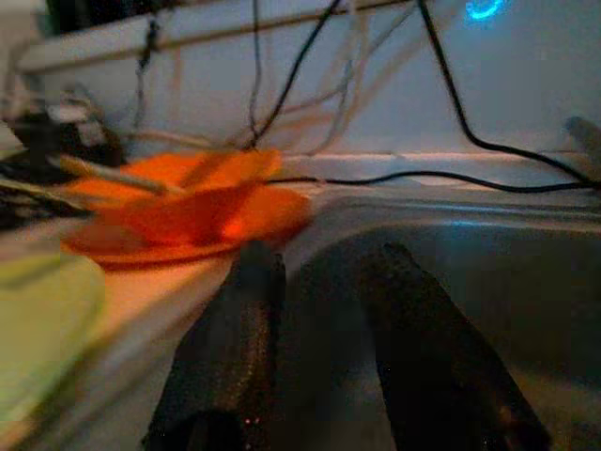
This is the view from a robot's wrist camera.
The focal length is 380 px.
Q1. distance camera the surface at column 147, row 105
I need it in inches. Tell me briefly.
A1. About 23.2 inches from the camera.

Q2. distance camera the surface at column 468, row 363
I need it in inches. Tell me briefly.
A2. About 2.4 inches from the camera.

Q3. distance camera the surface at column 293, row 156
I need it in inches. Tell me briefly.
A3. About 19.9 inches from the camera.

